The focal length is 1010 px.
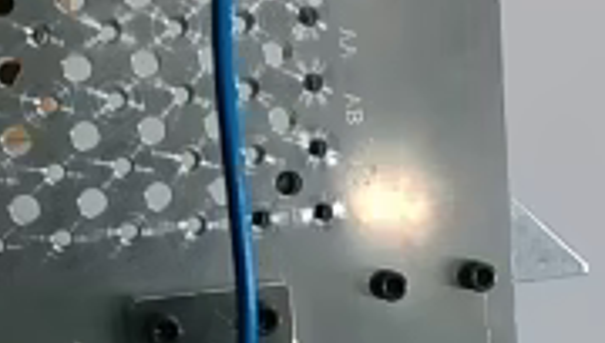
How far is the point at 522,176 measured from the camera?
1.160 ft

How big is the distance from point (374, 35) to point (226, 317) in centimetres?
9.8

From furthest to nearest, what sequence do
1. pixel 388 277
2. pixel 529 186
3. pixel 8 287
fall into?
pixel 529 186, pixel 388 277, pixel 8 287

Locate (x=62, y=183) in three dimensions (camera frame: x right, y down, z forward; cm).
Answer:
(-7.1, 0.3, 29.8)

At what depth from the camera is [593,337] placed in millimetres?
367

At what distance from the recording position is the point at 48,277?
297 millimetres

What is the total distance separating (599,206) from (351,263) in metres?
0.100

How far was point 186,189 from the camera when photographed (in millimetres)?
306

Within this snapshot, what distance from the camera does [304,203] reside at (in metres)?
0.314

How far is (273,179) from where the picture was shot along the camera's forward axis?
0.312m

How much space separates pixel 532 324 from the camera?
361mm

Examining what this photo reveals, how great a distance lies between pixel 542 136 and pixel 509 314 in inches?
2.57

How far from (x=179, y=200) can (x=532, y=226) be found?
4.83 inches

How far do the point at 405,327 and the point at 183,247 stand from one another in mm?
76

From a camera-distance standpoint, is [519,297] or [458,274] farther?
[519,297]

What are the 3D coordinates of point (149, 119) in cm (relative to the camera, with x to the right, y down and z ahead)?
(-4.6, -1.6, 30.4)

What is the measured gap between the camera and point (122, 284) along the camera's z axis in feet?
0.991

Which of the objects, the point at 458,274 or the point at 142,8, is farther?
the point at 458,274

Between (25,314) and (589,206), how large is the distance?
0.196 m

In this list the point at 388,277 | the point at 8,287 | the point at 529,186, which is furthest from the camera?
the point at 529,186

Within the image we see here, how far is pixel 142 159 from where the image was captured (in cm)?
30.3

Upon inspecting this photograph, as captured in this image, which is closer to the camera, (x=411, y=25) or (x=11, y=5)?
(x=11, y=5)

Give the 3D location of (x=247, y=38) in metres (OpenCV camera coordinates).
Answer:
(-0.017, -0.040, 0.310)
